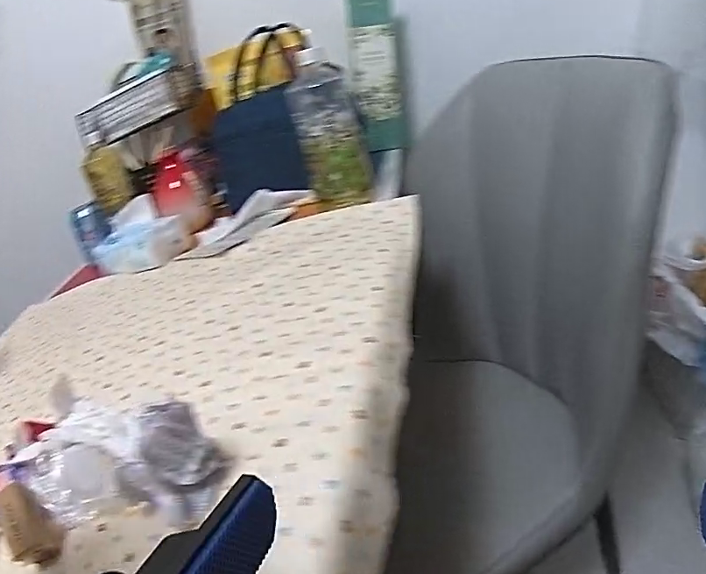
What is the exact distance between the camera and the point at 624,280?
46.8 centimetres

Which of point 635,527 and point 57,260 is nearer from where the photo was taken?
point 635,527

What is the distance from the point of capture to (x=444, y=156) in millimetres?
801

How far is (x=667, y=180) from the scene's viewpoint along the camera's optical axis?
45.5cm

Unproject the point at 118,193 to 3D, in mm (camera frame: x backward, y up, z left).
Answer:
(-1003, 188, 479)

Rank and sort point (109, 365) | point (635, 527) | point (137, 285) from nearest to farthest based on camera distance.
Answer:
point (109, 365), point (137, 285), point (635, 527)

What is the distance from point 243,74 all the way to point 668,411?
118.7 cm

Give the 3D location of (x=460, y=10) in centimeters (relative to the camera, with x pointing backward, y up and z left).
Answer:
(-99.4, 57.2, -19.1)

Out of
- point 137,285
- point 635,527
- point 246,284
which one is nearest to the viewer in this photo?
point 246,284

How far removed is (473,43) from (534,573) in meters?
1.083

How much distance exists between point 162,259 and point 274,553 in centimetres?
59.4

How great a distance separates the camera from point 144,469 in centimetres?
28.7

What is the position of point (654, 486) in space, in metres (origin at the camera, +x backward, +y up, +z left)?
(-0.970, -0.435, -0.634)

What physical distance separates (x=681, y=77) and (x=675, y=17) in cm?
14.4

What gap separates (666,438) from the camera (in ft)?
3.506

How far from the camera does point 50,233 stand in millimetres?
1328

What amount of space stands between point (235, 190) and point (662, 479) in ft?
3.405

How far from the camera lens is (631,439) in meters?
1.109

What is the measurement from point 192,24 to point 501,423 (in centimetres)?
103.4

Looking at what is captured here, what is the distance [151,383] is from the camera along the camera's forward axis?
18.24 inches

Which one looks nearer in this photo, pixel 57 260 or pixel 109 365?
pixel 109 365

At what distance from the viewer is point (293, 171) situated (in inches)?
32.34

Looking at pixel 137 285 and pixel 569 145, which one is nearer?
pixel 569 145
